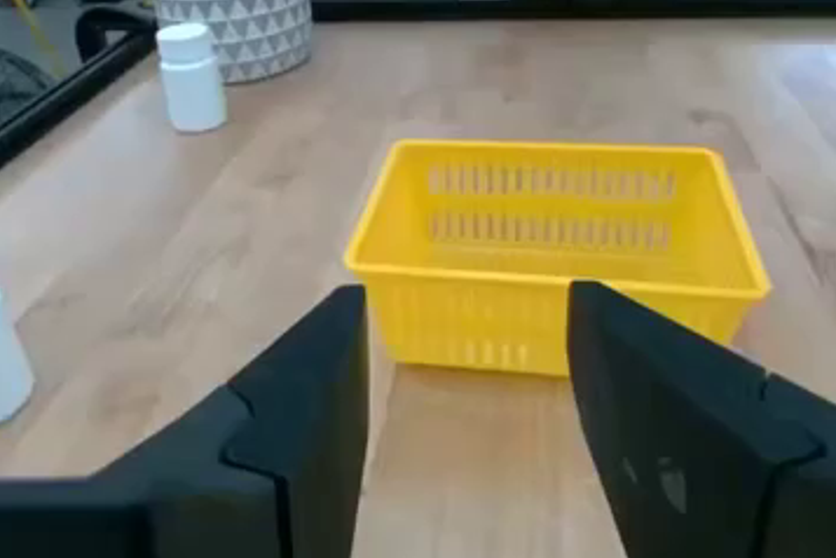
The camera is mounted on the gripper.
Measured against the claw, the basket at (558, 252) lies right.
The axial distance from the jaws to the basket is 0.24 m.
